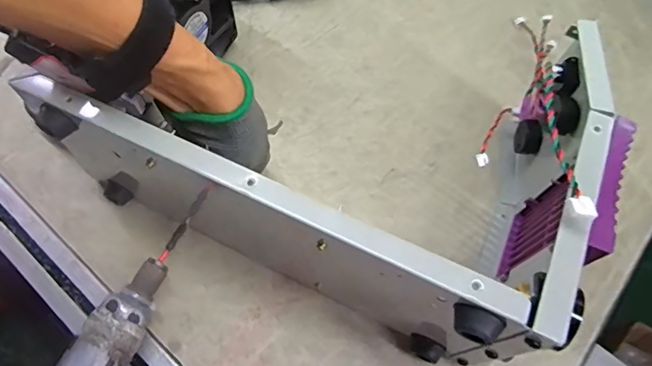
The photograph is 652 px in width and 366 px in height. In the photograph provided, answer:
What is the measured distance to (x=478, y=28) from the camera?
510 mm

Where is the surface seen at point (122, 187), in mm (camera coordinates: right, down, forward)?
(-175, 4, 396)

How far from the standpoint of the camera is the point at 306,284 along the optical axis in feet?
1.290

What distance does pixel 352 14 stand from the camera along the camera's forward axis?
51.6 centimetres

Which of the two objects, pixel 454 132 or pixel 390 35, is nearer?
pixel 454 132

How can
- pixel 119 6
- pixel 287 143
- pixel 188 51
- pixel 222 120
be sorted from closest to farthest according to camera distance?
pixel 119 6
pixel 188 51
pixel 222 120
pixel 287 143

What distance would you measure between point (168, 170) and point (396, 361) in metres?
0.243

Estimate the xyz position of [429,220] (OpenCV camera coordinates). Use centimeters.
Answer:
(8.9, 3.1, 41.8)

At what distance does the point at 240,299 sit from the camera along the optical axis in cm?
38.5

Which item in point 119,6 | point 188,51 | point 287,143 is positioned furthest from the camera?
point 287,143

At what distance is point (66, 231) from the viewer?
0.400m

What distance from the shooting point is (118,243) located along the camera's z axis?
1.310 feet

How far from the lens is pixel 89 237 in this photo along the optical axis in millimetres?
401

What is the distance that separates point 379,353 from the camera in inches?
14.65

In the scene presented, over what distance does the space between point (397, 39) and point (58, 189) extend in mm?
369

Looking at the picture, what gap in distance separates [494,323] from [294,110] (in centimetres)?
28.4

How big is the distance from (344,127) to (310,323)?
0.184 meters

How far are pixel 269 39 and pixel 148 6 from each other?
10.76 inches

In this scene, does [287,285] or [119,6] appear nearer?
[119,6]

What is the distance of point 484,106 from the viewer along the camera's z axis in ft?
1.532

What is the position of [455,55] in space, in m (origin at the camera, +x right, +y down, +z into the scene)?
(0.134, -0.134, 0.494)

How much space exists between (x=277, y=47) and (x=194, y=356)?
312 mm

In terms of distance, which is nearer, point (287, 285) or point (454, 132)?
point (287, 285)
